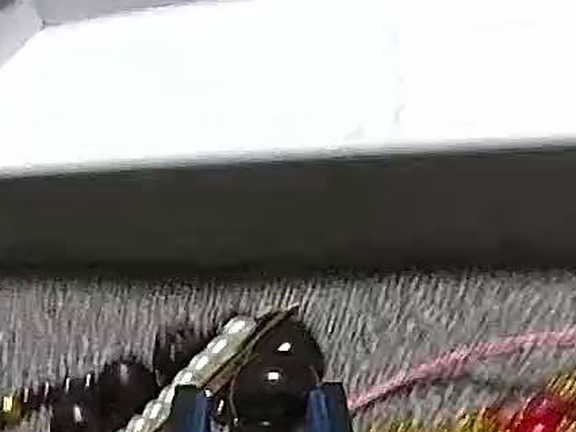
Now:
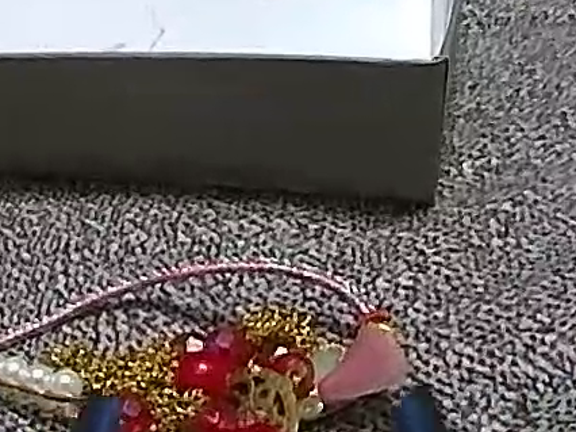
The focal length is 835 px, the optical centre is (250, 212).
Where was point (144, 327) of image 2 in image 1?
[453, 399]
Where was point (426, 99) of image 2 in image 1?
out of view
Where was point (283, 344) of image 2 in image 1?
out of view
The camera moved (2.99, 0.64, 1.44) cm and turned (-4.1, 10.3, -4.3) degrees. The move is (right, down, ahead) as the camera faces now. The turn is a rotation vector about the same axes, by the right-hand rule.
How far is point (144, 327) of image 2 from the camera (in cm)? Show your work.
In image 1: (453, 399)
Lens distortion: too large to triangulate
Depth by eye ≈ 16.3 cm
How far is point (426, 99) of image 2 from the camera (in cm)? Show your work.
In image 1: out of view, so can't triangulate
Depth by eye ≈ 16.7 cm
